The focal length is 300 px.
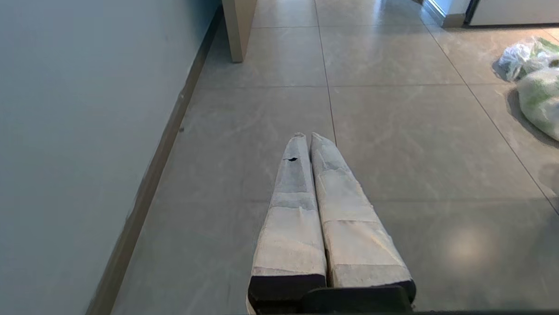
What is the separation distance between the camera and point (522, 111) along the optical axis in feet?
3.75

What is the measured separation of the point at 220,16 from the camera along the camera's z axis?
6.118 ft

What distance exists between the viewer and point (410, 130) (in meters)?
1.12

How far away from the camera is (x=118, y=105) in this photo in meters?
0.77

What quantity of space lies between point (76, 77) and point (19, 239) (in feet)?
1.06

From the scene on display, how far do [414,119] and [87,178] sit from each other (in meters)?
1.08

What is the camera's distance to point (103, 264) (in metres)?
0.69

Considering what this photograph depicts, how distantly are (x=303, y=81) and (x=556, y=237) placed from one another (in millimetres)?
1014

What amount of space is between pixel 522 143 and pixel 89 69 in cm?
133.7

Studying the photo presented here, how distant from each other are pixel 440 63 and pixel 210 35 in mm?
1173

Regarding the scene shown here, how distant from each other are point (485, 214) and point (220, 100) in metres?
1.03

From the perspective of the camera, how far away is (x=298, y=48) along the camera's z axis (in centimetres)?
159.0

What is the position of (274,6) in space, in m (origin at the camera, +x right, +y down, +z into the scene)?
(-0.030, -0.984, 1.988)

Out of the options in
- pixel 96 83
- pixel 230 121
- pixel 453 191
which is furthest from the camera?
pixel 230 121

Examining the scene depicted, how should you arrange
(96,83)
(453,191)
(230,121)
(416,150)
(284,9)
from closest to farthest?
(96,83)
(453,191)
(416,150)
(230,121)
(284,9)

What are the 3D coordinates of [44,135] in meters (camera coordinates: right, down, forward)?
(-0.413, -0.038, 0.534)

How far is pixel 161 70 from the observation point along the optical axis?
1040 millimetres

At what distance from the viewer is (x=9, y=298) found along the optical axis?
463mm

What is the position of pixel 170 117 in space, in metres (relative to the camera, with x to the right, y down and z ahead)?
(-0.394, -0.143, 1.107)

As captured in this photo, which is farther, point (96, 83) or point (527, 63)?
point (527, 63)

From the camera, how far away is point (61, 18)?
58.2 centimetres

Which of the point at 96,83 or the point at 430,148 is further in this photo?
the point at 430,148
